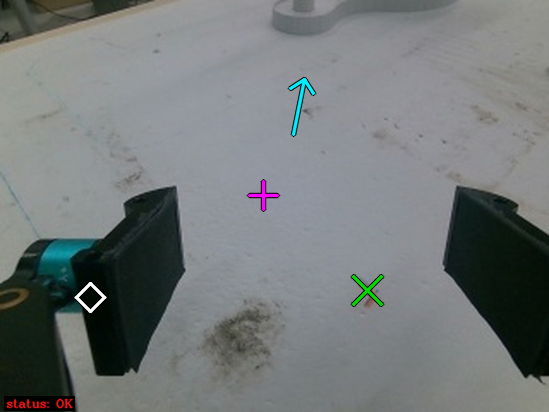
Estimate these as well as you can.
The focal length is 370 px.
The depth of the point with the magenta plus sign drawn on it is 0.20m.
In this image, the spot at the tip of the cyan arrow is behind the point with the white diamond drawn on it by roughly 0.21m.
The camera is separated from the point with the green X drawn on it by 0.16m.
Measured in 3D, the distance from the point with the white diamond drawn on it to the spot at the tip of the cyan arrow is 0.24m.
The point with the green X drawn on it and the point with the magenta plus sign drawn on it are 0.07m apart.
